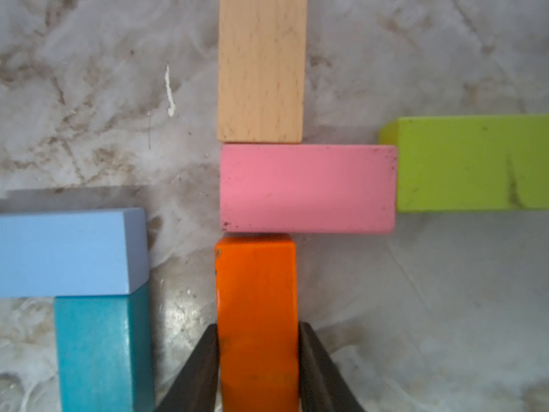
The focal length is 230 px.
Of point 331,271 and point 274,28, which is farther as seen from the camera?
point 331,271

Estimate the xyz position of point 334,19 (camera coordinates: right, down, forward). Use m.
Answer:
(0.023, -0.067, 0.090)

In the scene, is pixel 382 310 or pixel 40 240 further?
pixel 382 310

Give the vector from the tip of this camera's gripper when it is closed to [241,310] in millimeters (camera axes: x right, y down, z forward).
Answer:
(-6, -16, -15)

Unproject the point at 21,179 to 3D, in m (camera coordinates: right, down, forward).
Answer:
(-0.106, -0.010, 0.089)

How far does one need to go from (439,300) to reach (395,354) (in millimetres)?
28

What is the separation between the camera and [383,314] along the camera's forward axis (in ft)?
0.326

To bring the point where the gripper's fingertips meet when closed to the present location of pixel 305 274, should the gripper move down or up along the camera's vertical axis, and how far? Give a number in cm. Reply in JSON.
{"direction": "up", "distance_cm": 2.4}

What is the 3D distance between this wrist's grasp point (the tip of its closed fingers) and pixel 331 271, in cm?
3.9

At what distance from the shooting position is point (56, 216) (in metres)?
0.076

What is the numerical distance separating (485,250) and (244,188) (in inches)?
3.93

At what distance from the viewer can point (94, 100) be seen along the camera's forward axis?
88 mm

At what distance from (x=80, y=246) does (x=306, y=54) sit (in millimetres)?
107

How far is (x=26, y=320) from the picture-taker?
9.3cm

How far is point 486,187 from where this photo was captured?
0.272 ft

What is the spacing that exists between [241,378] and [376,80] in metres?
0.116

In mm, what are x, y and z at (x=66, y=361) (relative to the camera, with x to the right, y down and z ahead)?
(-77, 54, 80)

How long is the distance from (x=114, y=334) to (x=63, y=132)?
0.077 meters

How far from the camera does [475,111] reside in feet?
0.313

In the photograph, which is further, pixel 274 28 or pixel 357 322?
pixel 357 322

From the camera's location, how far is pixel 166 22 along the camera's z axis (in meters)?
0.088

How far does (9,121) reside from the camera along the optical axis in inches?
3.44

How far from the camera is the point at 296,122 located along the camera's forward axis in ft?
0.259

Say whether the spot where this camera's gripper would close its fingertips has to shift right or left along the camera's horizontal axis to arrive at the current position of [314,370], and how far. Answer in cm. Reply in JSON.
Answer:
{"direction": "right", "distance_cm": 1.8}
